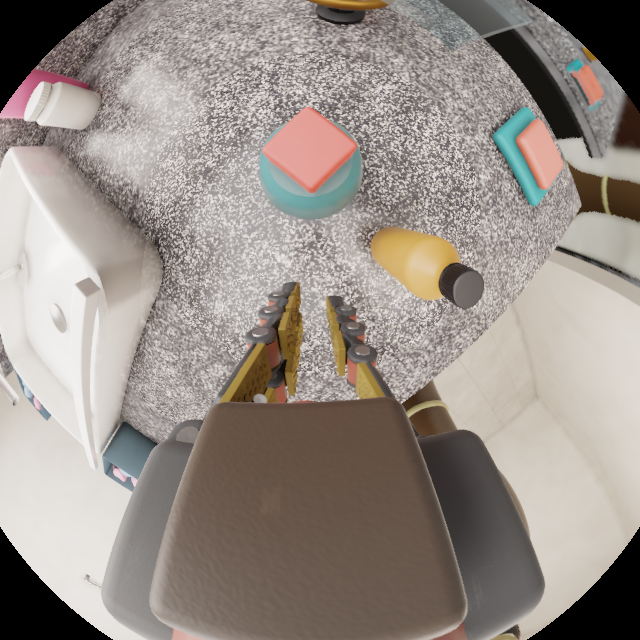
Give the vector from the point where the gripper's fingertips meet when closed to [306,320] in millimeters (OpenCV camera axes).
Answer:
(-13, 3, 133)

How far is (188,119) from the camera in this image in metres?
0.173

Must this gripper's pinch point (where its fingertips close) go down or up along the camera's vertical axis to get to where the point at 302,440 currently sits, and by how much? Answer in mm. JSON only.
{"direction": "down", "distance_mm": 18}

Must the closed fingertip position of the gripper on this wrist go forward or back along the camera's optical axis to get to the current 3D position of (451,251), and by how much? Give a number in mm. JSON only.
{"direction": "back", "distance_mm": 25}

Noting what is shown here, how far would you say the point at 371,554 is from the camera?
13mm

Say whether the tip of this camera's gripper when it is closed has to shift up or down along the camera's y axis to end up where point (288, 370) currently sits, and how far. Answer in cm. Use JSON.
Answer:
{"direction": "down", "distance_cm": 2.9}

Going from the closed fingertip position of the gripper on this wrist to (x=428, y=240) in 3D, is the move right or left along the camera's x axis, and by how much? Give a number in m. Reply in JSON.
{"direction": "right", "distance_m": 0.084}

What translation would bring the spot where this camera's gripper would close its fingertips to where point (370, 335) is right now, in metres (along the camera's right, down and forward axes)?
(0.075, 0.024, 0.146)

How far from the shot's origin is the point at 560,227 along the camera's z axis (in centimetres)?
23.1

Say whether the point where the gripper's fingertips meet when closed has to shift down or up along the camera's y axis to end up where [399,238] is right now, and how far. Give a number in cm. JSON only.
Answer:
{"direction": "up", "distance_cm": 6.9}

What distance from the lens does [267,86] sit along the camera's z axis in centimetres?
16.4

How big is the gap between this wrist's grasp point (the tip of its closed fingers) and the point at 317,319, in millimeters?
133

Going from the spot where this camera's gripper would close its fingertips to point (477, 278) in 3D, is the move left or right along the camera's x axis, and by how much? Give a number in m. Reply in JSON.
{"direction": "right", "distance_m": 0.099}

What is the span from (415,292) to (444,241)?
46 mm

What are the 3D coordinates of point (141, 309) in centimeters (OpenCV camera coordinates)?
(-23.9, -1.4, 24.2)

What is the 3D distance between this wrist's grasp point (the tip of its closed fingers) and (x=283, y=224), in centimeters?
13.8

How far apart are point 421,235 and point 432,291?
0.047 meters

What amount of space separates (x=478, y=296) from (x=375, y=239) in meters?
0.148

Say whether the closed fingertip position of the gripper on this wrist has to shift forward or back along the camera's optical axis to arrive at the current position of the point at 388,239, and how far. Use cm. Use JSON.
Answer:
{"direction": "forward", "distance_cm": 3.6}

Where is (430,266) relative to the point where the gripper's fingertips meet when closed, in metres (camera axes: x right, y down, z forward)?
(0.081, -0.035, -0.025)
